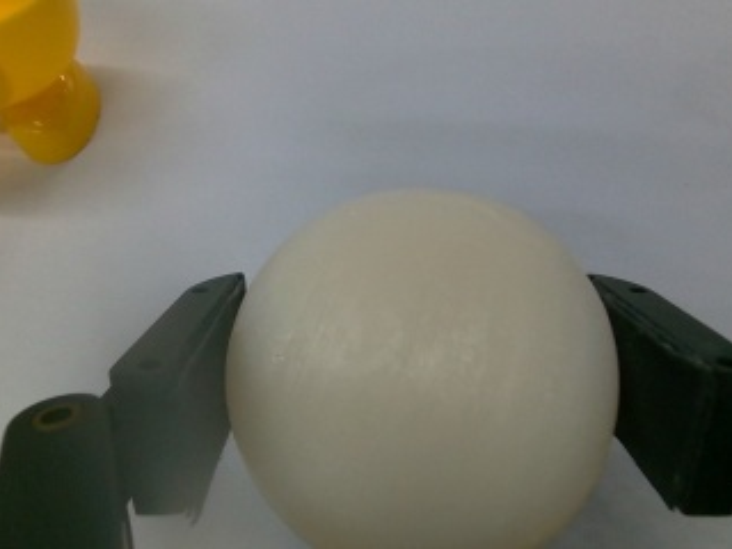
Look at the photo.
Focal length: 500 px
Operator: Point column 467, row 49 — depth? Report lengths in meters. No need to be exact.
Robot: 0.19 m.
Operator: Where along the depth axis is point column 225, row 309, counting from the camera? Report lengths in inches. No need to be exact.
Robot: 3 in.
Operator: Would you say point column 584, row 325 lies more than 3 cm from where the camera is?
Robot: Yes.
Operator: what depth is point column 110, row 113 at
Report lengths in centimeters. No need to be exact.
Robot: 20 cm.
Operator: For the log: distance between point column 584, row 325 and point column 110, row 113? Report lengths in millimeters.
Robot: 200 mm.
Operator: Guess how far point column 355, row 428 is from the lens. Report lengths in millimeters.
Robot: 70 mm.
